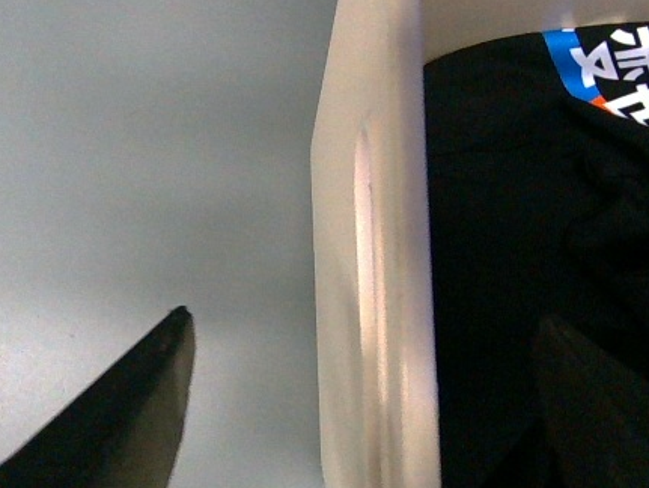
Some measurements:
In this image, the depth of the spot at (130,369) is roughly 82 mm.
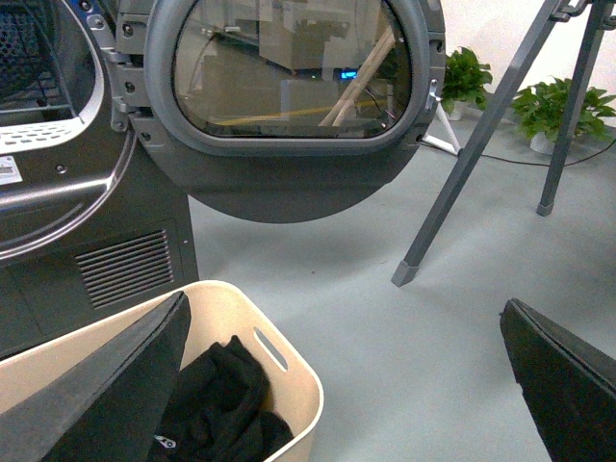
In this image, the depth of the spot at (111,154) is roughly 580 mm.
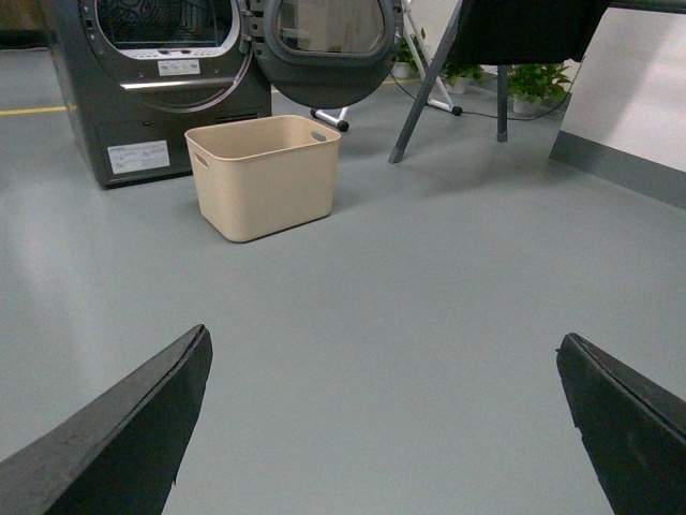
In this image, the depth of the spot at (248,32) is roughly 1294 mm.
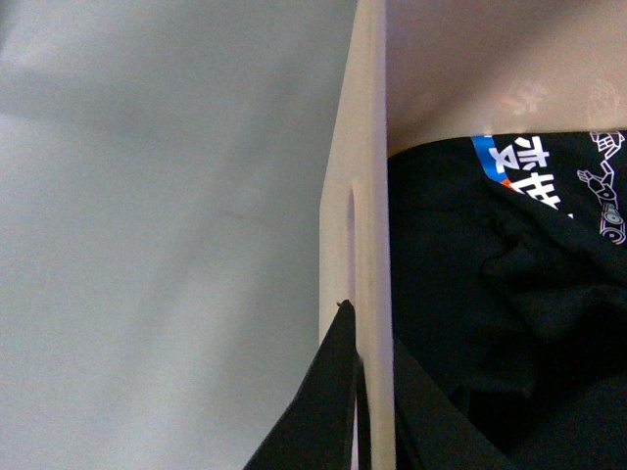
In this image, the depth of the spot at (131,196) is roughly 290 mm.
